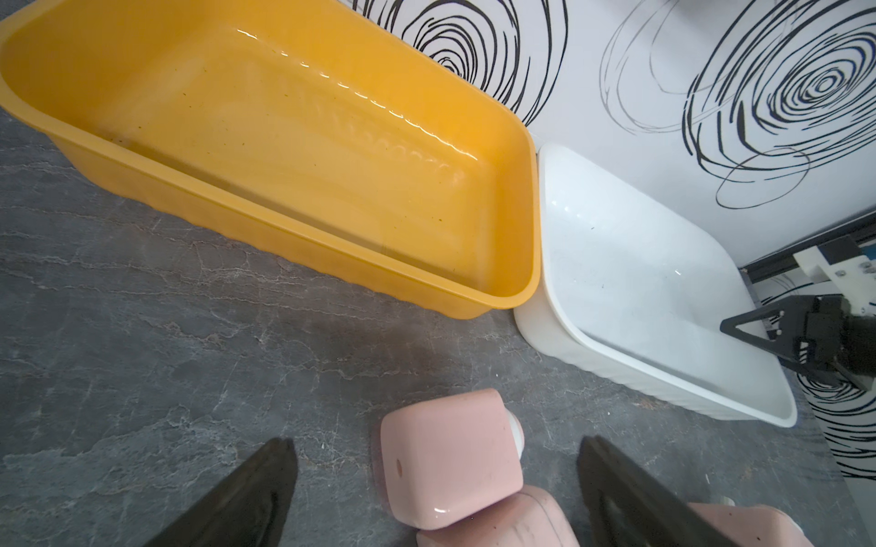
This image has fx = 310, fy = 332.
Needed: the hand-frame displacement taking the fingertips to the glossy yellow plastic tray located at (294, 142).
Left 13.3 centimetres, up 6.3 centimetres, forward 24.8 centimetres.

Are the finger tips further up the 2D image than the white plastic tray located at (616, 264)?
No.

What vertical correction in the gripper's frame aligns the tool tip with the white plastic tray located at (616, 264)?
Down 9.4 centimetres.

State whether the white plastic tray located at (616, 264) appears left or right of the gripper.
Right.

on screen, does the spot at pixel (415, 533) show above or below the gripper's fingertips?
Below.

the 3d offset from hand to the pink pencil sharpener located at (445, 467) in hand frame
Right 0.5 centimetres, down 6.1 centimetres, forward 3.3 centimetres.

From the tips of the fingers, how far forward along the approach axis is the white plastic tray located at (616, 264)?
32.9 centimetres.

